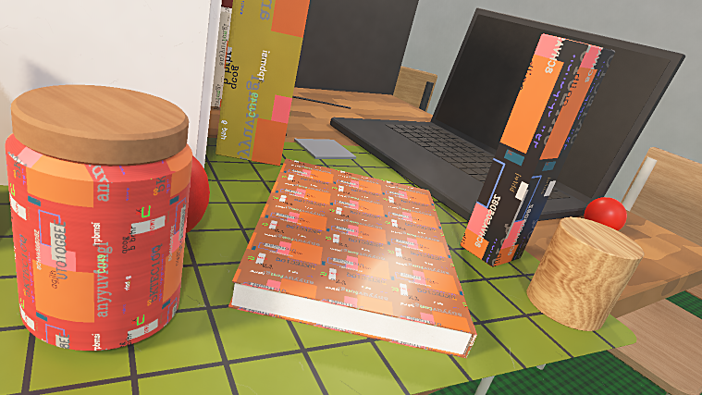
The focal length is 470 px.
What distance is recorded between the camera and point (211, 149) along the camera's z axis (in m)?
0.53

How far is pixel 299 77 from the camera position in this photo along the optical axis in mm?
909

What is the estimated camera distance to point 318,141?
0.63m

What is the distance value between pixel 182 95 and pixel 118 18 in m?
0.07

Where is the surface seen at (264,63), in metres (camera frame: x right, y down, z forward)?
(-0.088, -0.137, 0.480)

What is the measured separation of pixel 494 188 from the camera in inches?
16.56

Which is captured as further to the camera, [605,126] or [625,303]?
[605,126]

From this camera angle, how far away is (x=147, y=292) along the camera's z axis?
23.6 centimetres

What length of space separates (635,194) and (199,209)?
147.2 cm

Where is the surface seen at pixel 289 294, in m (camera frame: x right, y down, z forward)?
(-0.038, 0.060, 0.291)

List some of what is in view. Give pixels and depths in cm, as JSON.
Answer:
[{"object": "cylinder", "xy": [583, 273], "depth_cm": 35.4}, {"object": "tile", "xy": [325, 149], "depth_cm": 60.8}, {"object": "book", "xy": [354, 261], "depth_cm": 34.3}, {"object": "ball", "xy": [607, 213], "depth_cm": 54.6}]

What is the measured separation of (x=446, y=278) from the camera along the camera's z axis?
35.2 cm

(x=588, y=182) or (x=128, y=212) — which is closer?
(x=128, y=212)

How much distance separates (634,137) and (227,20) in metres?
0.52

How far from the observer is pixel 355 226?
15.51 inches

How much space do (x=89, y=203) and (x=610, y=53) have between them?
0.38 meters

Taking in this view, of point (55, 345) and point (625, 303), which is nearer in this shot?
point (55, 345)

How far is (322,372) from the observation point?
26.7cm
